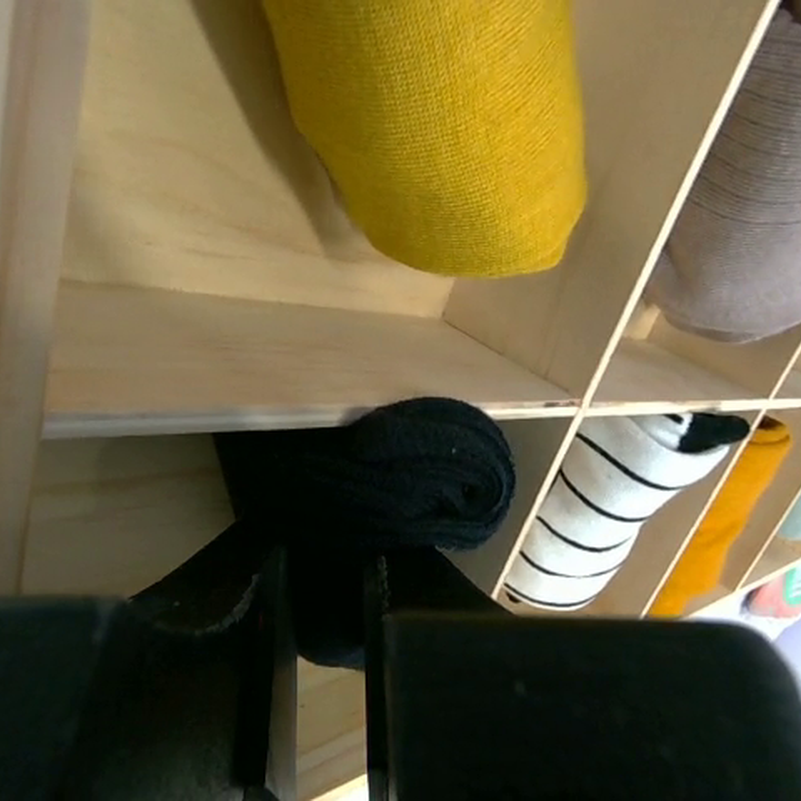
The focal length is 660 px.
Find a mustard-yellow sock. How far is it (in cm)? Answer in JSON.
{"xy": [438, 109], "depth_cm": 9.3}
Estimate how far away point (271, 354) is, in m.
0.110
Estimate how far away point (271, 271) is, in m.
0.133
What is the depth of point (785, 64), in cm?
13.1
